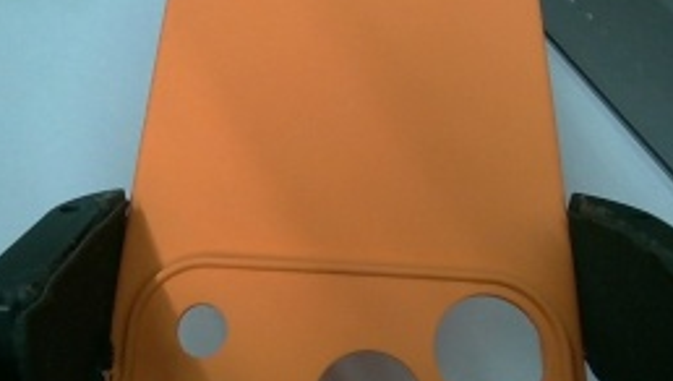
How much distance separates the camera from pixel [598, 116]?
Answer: around 17.7 cm
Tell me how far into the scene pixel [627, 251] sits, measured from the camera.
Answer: around 7.6 cm
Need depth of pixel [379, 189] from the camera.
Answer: around 8.7 cm
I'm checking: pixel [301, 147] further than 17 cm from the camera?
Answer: no
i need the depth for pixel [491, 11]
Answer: around 10.0 cm
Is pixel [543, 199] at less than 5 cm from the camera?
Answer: no
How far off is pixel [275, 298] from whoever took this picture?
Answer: around 8.0 cm
